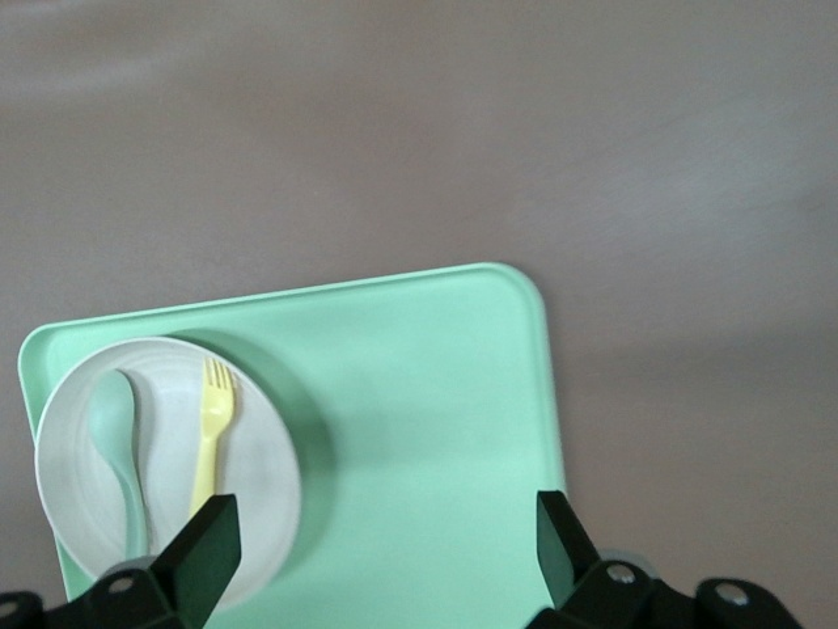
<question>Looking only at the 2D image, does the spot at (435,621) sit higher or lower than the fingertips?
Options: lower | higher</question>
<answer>lower</answer>
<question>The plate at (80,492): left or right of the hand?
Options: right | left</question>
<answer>left</answer>
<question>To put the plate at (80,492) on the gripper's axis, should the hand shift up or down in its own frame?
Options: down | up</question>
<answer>down</answer>
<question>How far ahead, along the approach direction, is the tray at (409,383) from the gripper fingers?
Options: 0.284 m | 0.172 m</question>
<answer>0.172 m</answer>
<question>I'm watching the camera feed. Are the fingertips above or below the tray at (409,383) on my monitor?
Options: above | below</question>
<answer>below</answer>
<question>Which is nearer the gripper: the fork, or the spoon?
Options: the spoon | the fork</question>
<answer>the fork</answer>
